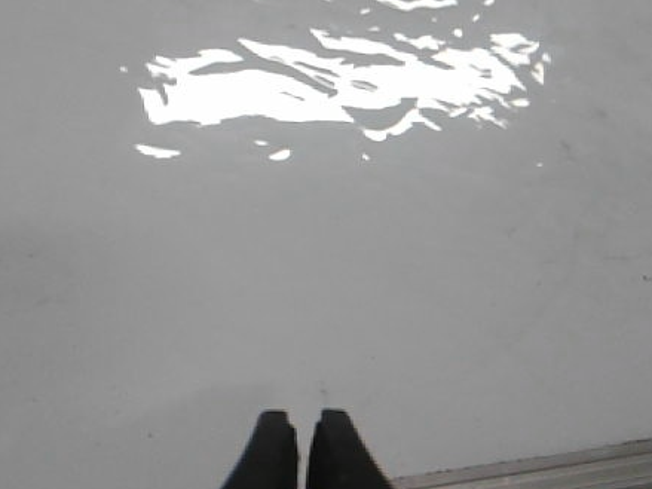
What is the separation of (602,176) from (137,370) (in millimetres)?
117

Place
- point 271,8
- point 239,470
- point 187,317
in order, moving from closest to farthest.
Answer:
point 239,470 < point 187,317 < point 271,8

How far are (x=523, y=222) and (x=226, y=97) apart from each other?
0.073m

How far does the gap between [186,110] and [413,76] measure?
5.6cm

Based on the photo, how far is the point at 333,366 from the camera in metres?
0.152

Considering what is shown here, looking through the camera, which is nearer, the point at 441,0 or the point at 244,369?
the point at 244,369

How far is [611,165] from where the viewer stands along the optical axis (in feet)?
0.592

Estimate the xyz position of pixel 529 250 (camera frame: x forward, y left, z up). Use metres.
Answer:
(0.169, -0.046, -0.001)

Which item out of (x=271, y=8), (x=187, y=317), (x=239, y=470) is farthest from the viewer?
(x=271, y=8)

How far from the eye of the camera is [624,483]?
155 mm

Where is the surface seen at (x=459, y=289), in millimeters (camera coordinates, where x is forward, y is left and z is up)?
(162, -29, -10)

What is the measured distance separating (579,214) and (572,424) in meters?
0.048

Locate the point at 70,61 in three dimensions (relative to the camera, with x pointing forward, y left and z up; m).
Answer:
(0.153, 0.053, 0.038)

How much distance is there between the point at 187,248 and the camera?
0.496 feet

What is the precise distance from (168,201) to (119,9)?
43 millimetres

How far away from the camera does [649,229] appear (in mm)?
179

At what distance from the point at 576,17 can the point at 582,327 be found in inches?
3.18

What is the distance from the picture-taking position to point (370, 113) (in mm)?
172

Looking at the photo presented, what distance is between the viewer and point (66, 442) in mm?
137

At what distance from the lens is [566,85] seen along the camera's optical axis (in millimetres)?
185

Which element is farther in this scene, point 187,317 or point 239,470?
point 187,317

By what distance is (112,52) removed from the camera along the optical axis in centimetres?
15.6

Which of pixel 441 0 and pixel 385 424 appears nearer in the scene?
pixel 385 424
